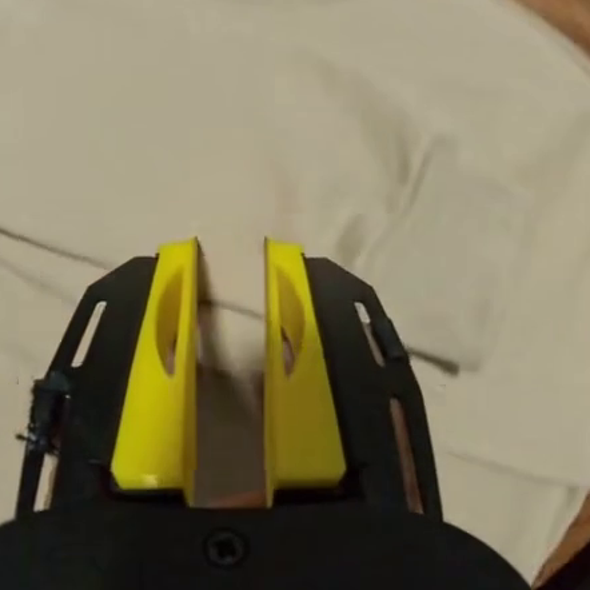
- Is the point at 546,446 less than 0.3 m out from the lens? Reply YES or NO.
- YES.
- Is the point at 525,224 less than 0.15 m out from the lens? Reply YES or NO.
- NO.
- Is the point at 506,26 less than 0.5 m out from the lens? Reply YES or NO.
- YES.
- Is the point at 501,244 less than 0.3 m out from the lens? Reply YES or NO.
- YES.
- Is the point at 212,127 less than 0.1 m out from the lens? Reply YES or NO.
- NO.
